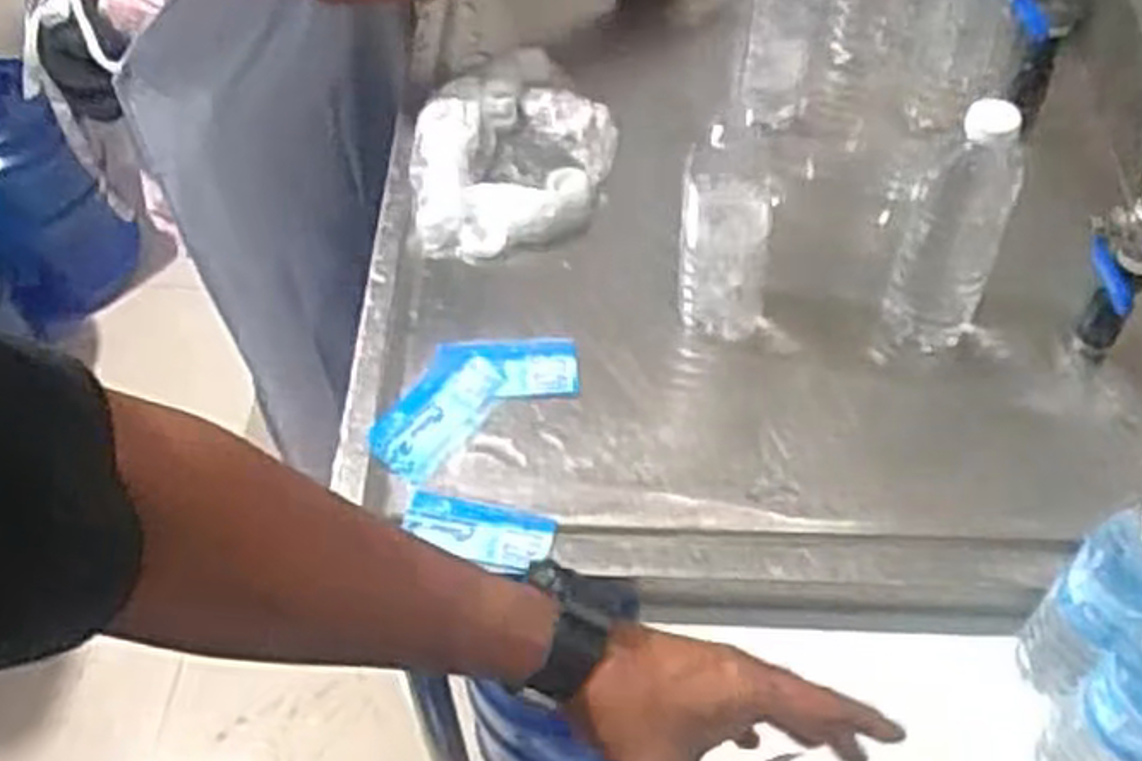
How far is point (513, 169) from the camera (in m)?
0.994
